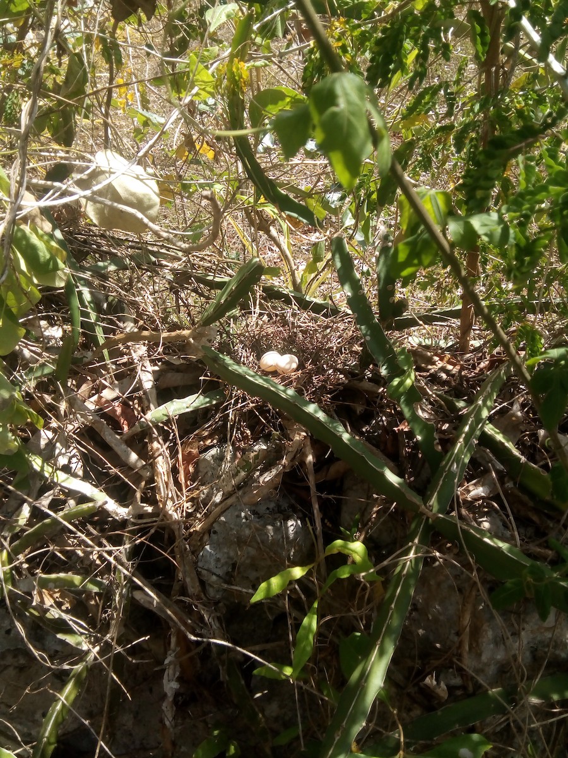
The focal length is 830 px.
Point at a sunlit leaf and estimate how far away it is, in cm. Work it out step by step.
Location: (341, 124)
Opposite edges: (336, 74), (351, 188)
Apparent size = sqrt((351 - 336)**2 + (188 - 74)**2) = 115 px
Physical size ~ 9.0 cm
Distance = focal length * physical size / apparent size = 830 * 9.0 / 115 = 65.0 cm
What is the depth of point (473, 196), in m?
0.885
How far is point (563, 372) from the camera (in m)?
0.937
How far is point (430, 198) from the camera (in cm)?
78.6
